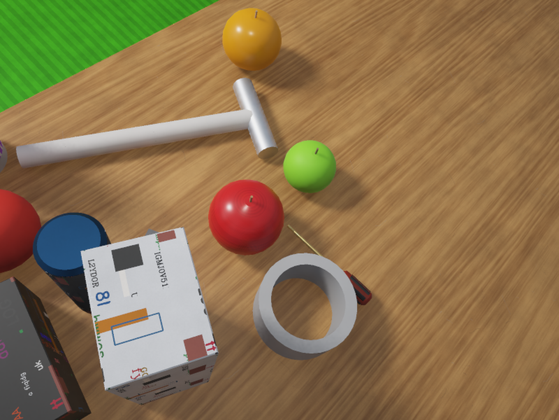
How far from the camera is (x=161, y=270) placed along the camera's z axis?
27.6 cm

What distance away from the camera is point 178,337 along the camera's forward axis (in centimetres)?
26.0

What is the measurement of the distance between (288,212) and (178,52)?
0.279m

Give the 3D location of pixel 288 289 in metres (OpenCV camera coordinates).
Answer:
(0.010, 0.088, 0.487)

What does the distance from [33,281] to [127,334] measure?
0.247 meters

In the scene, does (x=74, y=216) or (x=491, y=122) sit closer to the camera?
(x=74, y=216)

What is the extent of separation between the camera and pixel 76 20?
1472 millimetres

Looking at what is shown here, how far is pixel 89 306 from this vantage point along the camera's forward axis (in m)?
0.406

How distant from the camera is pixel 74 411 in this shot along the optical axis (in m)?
0.348

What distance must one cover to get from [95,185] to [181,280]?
28.0 centimetres

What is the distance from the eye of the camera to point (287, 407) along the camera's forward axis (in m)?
0.435

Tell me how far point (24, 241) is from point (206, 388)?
0.727 feet

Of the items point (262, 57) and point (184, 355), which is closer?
point (184, 355)

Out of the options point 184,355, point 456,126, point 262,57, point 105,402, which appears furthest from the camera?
point 456,126

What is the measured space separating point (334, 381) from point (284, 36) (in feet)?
1.589

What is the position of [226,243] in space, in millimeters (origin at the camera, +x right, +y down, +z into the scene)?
(-55, 34, 451)

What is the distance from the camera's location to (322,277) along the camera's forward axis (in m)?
0.471

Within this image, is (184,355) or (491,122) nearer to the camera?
(184,355)

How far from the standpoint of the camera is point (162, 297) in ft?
0.882

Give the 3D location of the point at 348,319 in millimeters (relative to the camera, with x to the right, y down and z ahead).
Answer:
(68, 108, 435)

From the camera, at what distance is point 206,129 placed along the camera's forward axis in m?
0.537

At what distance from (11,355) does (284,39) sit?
52.8 cm

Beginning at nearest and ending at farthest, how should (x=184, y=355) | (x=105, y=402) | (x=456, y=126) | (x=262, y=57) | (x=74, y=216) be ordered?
1. (x=184, y=355)
2. (x=74, y=216)
3. (x=105, y=402)
4. (x=262, y=57)
5. (x=456, y=126)
